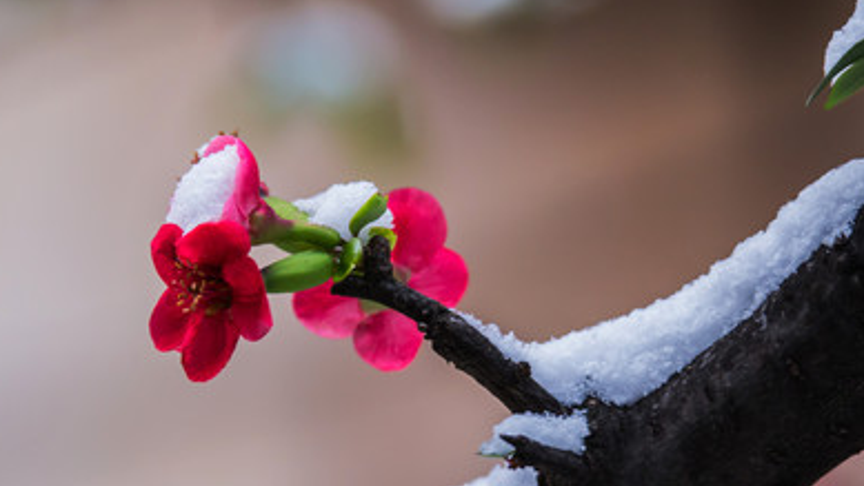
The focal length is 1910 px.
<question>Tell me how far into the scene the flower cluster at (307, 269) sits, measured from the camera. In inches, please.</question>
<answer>15.6 inches.</answer>
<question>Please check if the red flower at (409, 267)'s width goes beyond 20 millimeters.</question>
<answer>yes</answer>
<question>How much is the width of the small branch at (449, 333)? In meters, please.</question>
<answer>0.009 meters</answer>
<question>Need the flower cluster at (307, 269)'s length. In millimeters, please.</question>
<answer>Approximately 68 millimeters.</answer>
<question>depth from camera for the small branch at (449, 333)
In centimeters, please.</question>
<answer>39.9 centimeters, roughly.</answer>
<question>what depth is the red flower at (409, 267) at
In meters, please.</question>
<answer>0.449 meters, roughly.</answer>
